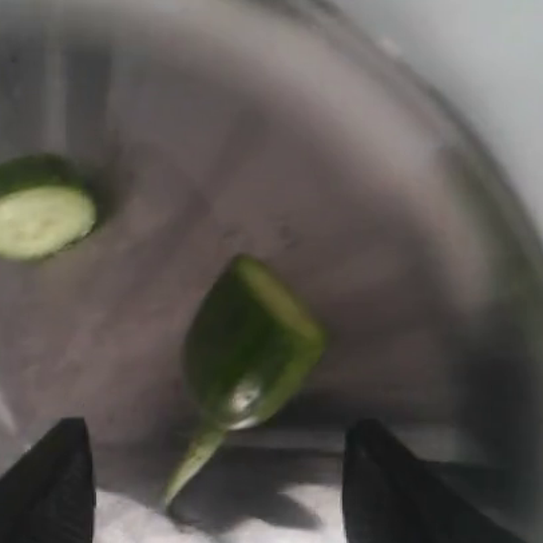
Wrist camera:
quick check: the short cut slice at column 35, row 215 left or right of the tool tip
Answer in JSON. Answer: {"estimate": "left"}
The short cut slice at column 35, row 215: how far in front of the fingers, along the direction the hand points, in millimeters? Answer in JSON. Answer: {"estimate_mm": 38}
